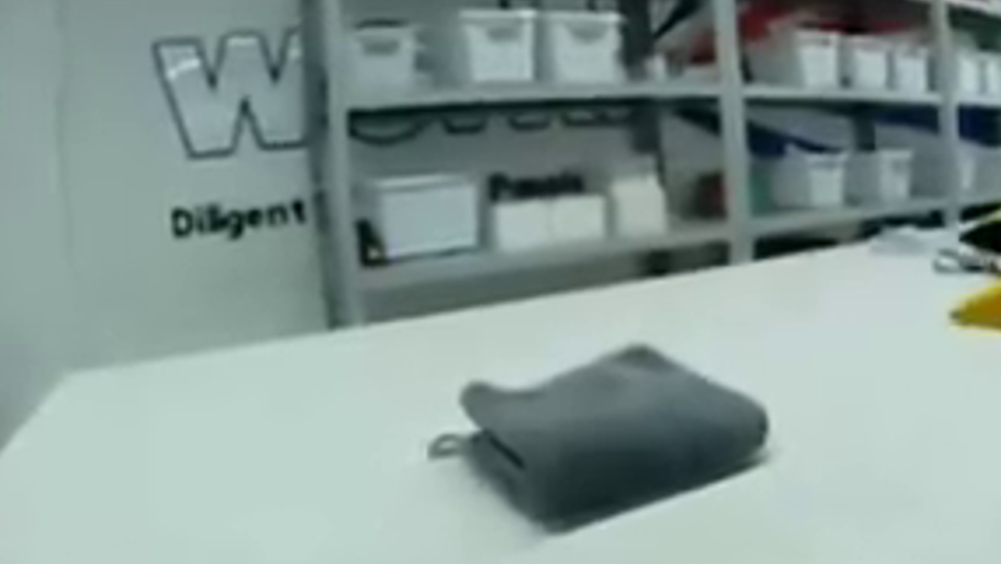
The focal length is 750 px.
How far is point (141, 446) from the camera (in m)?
0.606
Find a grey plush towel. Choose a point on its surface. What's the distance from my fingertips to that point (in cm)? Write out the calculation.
Where the fingertips would meet: at (594, 550), depth: about 12.4 cm
Grey plush towel: at (621, 432), depth: about 47.8 cm
Ahead = object depth - fingertip depth = 47.8 - 12.4 = 35.4 cm
Right of the fingertips: about 1.1 cm
Down from the fingertips: about 6.0 cm
Total distance = sqrt(ahead^2 + right^2 + down^2) = sqrt(35.4^2 + 1.1^2 + 6.0^2) = 35.9 cm
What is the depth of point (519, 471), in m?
0.500
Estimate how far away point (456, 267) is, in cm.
243.5
